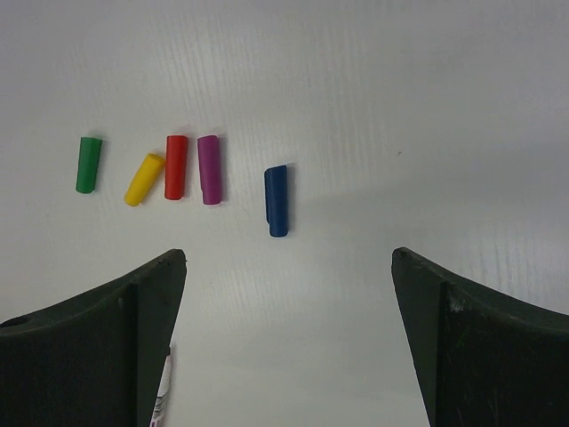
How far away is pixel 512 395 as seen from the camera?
7.0 cm

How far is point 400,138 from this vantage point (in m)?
0.179

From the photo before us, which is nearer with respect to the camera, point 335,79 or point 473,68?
point 473,68

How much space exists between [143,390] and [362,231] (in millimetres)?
132

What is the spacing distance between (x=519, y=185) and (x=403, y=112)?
0.066 m

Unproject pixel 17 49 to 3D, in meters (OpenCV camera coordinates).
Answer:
(-0.198, -0.122, 0.250)

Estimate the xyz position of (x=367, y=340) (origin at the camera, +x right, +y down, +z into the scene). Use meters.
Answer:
(0.047, 0.074, 0.210)

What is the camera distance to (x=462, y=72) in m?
0.163

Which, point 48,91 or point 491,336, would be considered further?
point 48,91

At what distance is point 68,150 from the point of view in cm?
25.5

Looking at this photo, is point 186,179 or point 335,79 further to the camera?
point 186,179

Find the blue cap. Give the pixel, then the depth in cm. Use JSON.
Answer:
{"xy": [277, 201], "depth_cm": 20.0}

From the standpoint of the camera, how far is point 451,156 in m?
0.173

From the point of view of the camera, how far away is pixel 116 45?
0.729ft

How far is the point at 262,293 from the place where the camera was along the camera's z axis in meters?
0.227

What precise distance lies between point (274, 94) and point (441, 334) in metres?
0.149

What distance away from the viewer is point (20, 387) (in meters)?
0.061

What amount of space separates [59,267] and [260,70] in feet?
0.765
